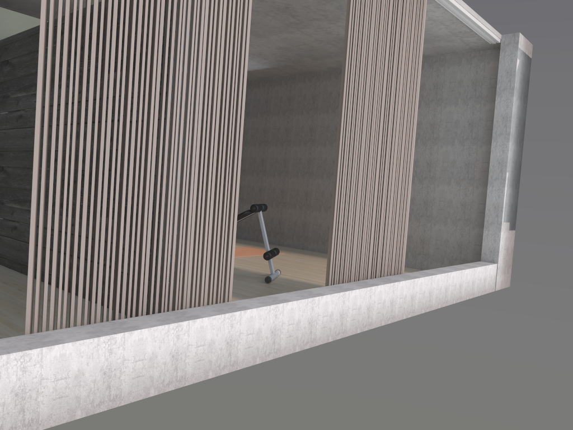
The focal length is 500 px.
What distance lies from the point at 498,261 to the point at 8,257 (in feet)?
16.5

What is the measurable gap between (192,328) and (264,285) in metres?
2.33

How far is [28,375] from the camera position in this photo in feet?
5.82

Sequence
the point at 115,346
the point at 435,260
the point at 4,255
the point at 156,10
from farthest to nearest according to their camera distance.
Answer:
the point at 435,260, the point at 4,255, the point at 156,10, the point at 115,346

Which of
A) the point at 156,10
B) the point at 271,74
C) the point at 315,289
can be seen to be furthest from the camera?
the point at 271,74

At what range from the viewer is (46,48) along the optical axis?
4.11 metres

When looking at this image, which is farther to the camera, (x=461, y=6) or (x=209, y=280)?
(x=461, y=6)

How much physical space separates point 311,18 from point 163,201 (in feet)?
12.1

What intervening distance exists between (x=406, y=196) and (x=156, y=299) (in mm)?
2534

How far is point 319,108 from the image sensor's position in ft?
25.0

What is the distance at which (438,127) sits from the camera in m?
6.37

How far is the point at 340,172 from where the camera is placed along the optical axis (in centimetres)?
348

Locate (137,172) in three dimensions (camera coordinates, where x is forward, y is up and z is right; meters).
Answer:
(2.27, 0.19, -0.68)

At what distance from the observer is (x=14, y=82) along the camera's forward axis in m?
4.55

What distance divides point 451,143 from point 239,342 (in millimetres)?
4624

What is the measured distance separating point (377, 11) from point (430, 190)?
3.23 m

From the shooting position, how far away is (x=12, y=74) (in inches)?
180

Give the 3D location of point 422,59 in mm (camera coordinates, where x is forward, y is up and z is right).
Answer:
(6518, 2047, 1790)

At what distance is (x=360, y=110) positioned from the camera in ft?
11.8

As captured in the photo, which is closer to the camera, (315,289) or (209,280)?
(209,280)

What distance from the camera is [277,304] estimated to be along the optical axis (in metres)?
2.77

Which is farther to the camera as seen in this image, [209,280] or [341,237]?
[341,237]

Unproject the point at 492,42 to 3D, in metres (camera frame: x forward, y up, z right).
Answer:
(5.57, 1.94, 2.31)
